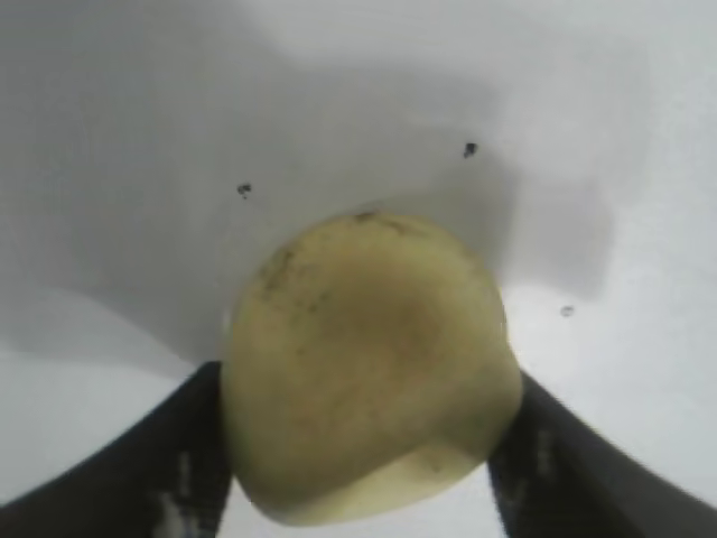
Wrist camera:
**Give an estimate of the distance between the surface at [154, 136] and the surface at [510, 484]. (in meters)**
Somewhere around 0.094 meters.

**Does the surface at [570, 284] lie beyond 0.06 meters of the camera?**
yes

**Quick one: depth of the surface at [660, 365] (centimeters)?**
About 12.5 centimeters.

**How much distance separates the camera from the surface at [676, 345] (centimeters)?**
Approximately 12.4 centimeters.

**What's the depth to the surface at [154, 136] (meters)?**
Roughly 0.112 meters from the viewpoint.

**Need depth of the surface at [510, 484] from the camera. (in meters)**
Estimated at 0.107 meters.

